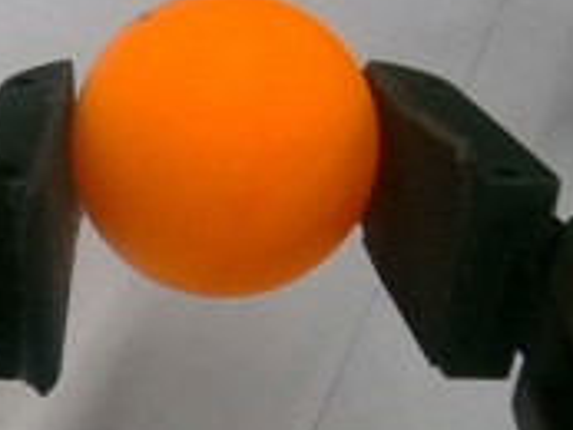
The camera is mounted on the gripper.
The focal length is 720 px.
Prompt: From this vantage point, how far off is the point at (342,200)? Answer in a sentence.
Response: From the lens, the point at (342,200) is about 3.7 inches away.

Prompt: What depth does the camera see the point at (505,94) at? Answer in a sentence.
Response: The camera depth at the point at (505,94) is 9.2 inches.

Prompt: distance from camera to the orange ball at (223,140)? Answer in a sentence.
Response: The camera is separated from the orange ball at (223,140) by 3.4 inches.

